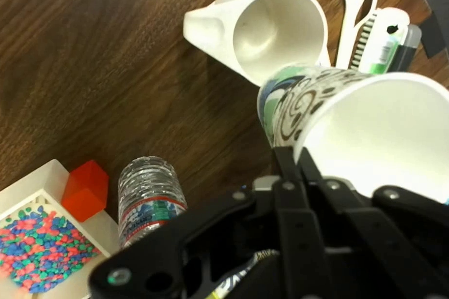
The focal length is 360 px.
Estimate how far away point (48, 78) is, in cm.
34.4
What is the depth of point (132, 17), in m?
0.34
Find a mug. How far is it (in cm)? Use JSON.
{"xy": [258, 29], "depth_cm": 37.1}
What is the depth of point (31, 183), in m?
0.34
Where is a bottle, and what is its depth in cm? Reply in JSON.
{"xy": [151, 198], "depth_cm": 30.9}
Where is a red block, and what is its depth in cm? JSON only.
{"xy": [84, 198], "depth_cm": 33.4}
